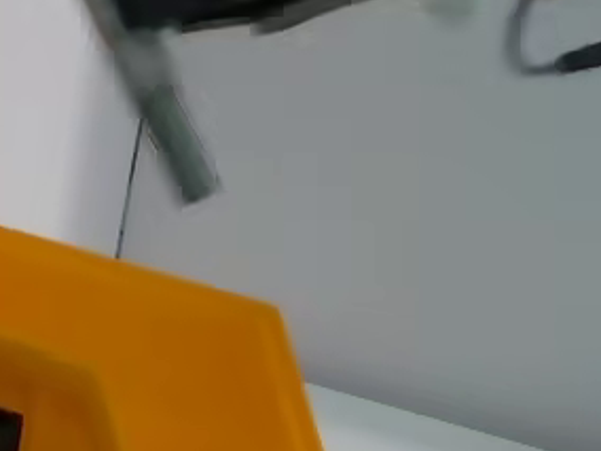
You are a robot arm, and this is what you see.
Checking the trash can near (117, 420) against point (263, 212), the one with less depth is the trash can near (117, 420).
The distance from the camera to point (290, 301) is 849 mm.
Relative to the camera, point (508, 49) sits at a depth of 793 mm.
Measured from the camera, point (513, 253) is 807 mm away.
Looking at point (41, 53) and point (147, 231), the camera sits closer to point (41, 53).
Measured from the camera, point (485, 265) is 812 mm away.
